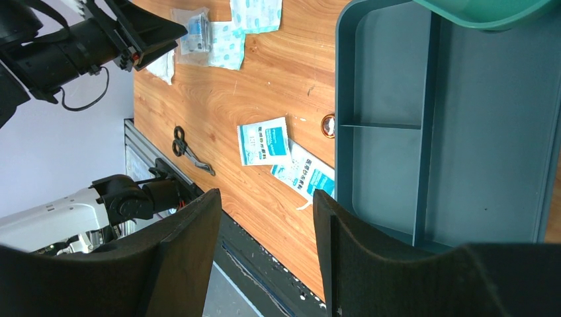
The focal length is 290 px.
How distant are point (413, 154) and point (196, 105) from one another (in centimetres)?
36.7

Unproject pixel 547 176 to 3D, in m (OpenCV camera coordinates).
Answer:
(0.169, 0.012, 0.176)

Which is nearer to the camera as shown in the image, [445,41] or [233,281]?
[445,41]

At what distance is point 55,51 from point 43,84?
43 mm

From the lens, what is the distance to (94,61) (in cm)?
37.2

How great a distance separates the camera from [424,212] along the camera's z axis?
24.8 cm

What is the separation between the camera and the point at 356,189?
0.296m

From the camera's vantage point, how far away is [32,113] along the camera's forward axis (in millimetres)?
616

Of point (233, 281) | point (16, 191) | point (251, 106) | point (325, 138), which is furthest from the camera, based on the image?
point (16, 191)

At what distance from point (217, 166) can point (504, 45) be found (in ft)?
1.301

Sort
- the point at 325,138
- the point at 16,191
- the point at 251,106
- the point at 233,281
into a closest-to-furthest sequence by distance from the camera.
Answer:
the point at 325,138, the point at 251,106, the point at 233,281, the point at 16,191

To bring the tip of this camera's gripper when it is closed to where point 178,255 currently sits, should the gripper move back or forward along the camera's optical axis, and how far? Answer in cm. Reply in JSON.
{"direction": "back", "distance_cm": 6.4}

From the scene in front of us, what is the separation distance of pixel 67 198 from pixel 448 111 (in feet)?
1.782

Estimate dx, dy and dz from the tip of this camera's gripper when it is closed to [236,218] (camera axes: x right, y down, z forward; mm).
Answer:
(-62, 82, 320)

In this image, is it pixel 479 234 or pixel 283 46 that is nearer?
pixel 479 234

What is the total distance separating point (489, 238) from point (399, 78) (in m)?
0.147

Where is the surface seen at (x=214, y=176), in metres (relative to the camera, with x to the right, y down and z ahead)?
(-0.111, 0.034, 0.496)

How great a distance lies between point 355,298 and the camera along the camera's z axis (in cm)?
6.7

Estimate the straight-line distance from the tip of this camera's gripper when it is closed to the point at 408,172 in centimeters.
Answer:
16.4

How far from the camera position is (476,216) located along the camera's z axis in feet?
0.735

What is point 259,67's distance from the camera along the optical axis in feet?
1.210

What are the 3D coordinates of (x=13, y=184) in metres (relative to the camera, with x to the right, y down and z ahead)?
(-0.609, 0.064, 0.649)

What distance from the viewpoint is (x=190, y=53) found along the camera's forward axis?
1.555 ft

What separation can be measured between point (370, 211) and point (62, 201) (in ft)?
1.539

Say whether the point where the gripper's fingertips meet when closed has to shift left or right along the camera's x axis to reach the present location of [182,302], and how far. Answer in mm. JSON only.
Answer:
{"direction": "left", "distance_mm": 24}

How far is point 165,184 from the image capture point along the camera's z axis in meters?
0.558

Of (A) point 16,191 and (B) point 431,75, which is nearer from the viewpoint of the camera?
(B) point 431,75
